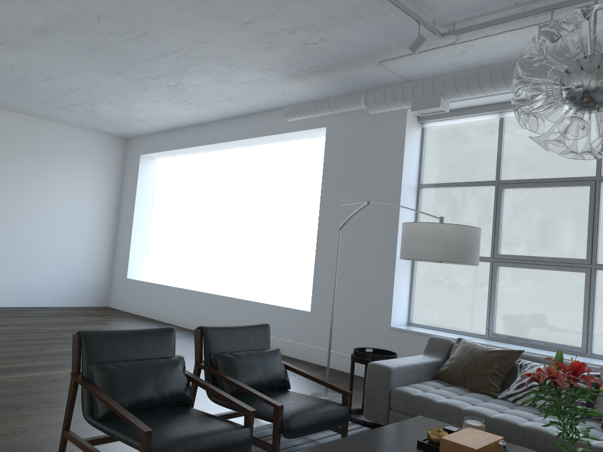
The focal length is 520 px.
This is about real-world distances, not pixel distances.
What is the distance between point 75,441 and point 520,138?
1819 cm

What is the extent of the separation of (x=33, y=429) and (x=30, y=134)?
22.6 feet

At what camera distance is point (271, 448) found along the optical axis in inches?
118

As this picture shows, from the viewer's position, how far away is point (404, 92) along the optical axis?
486 centimetres

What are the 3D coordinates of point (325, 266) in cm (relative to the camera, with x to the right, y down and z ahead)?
(28, 48, 624)

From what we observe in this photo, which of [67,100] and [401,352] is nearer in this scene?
[401,352]

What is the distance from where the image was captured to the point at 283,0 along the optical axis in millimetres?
4100

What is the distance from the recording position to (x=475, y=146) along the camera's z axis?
17751 mm

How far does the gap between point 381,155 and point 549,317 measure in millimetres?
13975

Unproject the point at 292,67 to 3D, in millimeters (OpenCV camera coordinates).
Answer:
(-97, -1678, 5523)

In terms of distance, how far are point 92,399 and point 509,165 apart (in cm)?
1722

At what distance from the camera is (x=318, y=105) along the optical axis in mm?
5663

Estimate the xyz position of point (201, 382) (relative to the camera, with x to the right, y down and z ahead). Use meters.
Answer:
(-0.60, 0.95, 3.16)

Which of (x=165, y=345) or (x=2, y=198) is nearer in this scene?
(x=165, y=345)

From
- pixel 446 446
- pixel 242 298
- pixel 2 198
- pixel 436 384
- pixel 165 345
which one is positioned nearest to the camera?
pixel 446 446

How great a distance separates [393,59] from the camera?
5050mm

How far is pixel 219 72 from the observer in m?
5.88

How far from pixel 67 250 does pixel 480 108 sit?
738 centimetres

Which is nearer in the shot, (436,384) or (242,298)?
(436,384)

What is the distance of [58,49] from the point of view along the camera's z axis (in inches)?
221

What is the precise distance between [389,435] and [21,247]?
8101mm

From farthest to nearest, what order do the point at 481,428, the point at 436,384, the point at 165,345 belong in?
the point at 436,384, the point at 165,345, the point at 481,428

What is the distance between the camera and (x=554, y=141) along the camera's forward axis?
1.93 metres
